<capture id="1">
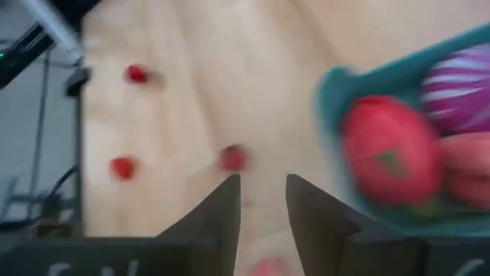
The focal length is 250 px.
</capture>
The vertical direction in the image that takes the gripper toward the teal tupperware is up.
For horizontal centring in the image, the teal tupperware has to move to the left.
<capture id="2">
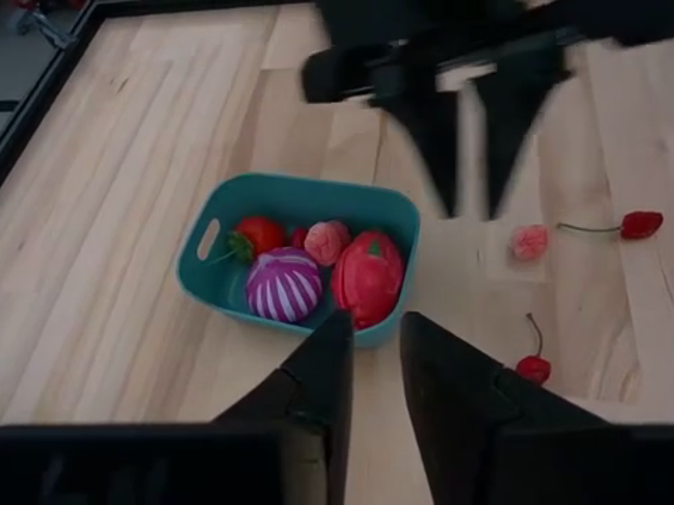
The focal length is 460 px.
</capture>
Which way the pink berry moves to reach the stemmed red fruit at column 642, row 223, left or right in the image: right.
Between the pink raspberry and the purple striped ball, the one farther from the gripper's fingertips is the pink raspberry.
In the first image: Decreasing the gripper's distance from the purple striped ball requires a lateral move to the right.
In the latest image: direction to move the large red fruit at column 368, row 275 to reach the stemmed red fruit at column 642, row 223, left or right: right
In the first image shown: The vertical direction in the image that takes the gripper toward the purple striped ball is up.
